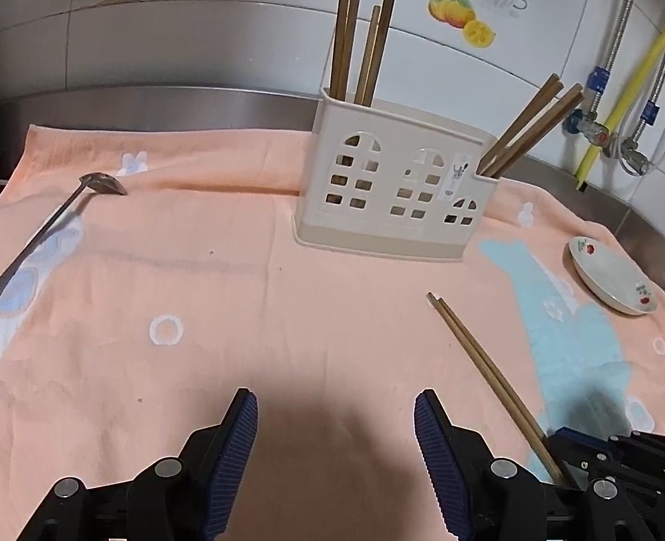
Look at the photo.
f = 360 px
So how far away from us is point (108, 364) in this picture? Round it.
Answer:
~0.20 meters.
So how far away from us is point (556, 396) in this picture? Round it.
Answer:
~0.26 meters.
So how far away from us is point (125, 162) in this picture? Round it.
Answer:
~0.38 meters.
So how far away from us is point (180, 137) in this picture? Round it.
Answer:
~0.38 meters.
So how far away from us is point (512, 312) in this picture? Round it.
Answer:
~0.35 meters.
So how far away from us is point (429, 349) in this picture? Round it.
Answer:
~0.28 meters.
